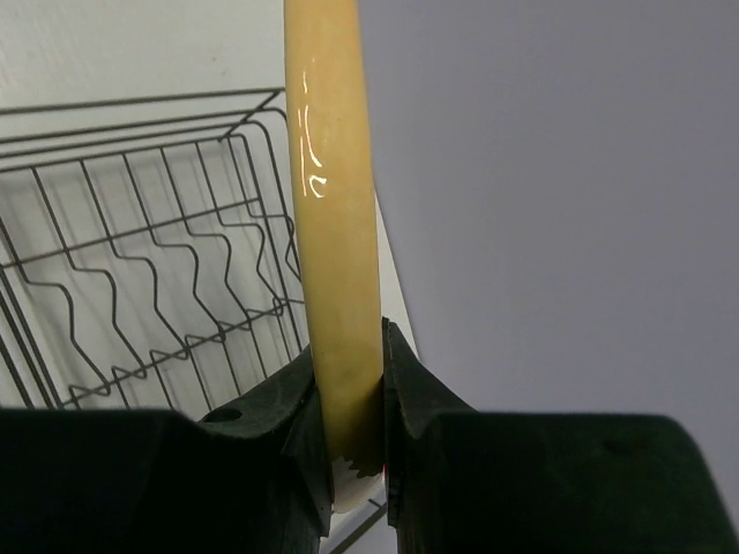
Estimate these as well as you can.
Identify whichever of the spot at (320, 284) and the spot at (562, 223) lies farther from the camera. -> The spot at (562, 223).
distance camera the spot at (297, 114) -> 3.2 inches.
So how far is the spot at (74, 396) from the spot at (301, 530)? -> 14.7 inches.
